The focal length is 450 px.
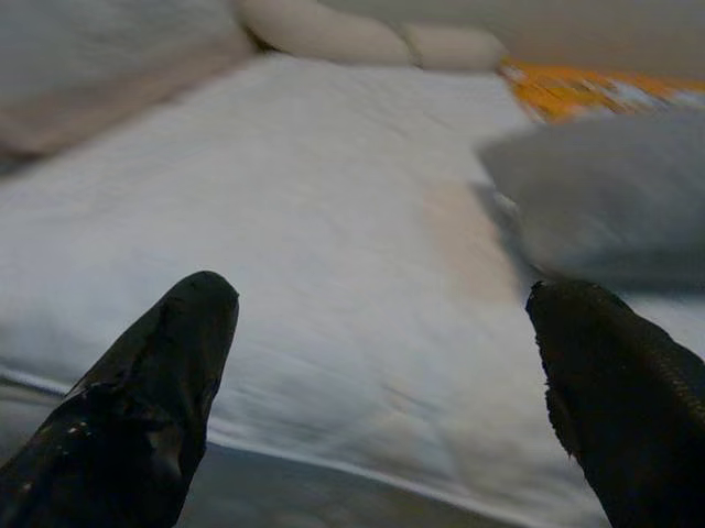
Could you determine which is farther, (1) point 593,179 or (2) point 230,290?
(1) point 593,179

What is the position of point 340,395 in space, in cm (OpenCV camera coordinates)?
(-0.7, 10.4, 35.1)

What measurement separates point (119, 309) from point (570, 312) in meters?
0.391

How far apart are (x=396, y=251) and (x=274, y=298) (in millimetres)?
141

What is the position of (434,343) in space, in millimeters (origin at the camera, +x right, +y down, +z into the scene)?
(71, 68, 376)

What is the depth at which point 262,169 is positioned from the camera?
61.6cm

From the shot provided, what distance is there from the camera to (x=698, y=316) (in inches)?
16.14

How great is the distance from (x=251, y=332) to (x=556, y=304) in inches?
12.47

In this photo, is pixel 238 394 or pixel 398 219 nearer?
pixel 238 394

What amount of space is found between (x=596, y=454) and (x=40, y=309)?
440 millimetres

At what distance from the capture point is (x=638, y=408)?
0.218ft

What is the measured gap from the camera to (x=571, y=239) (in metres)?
0.371

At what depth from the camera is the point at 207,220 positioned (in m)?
0.498

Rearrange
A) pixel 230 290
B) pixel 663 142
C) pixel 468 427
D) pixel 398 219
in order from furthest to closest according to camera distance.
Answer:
pixel 398 219 > pixel 663 142 > pixel 468 427 > pixel 230 290

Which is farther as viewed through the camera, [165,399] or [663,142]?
[663,142]

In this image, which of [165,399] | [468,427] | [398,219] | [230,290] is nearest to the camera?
[165,399]

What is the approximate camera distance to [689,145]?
402 mm

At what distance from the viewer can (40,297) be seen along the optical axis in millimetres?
397

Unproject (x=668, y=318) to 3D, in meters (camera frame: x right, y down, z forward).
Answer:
(0.288, 0.051, 0.406)

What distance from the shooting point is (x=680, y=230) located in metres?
0.366

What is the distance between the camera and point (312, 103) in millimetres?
876

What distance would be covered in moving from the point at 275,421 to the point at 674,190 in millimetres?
375

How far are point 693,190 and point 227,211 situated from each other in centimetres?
44.9
